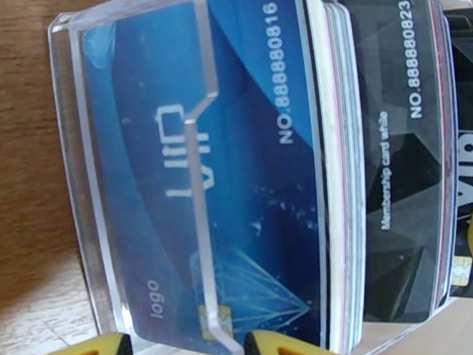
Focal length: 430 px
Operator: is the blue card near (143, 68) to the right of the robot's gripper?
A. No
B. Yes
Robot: A.
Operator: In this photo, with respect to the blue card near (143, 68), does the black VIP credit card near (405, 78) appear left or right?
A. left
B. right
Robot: B.
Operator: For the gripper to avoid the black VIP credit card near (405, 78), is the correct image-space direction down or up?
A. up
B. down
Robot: B.
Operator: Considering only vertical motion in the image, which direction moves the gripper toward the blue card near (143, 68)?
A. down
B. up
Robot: B.
